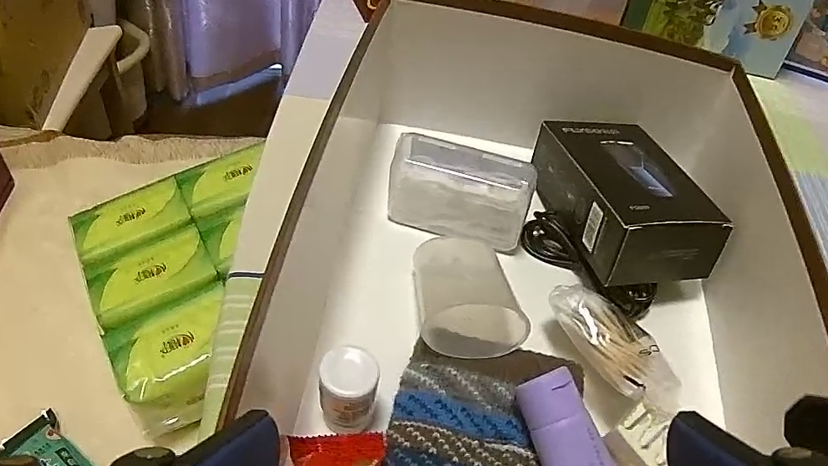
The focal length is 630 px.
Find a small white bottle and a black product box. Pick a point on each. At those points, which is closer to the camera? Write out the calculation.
Small white bottle: pixel (350, 388), depth ≈ 26.1 cm
Black product box: pixel (628, 200), depth ≈ 34.2 cm
Compare the depths: 26.1 < 34.2
Closer: small white bottle
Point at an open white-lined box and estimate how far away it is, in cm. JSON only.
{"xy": [540, 70], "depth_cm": 40.5}
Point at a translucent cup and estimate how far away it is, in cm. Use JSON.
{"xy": [469, 300], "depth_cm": 32.9}
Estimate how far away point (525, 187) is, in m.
0.356
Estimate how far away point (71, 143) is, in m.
0.745
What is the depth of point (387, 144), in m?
0.434
